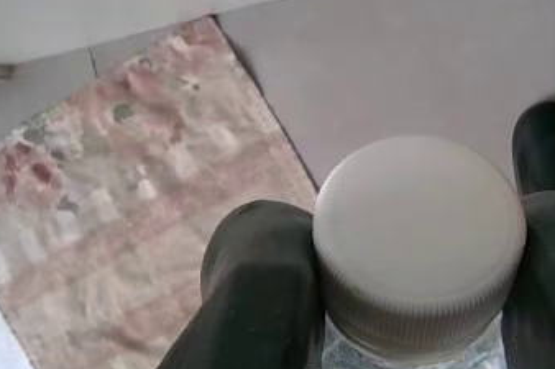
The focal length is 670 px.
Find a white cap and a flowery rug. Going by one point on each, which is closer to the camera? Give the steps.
White cap: at (419, 228), depth ≈ 8.3 cm
Flowery rug: at (87, 214), depth ≈ 73.2 cm
Depths: 8.3 < 73.2
Answer: white cap
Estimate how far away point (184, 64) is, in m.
0.680
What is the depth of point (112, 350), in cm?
75.8
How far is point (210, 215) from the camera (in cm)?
70.8
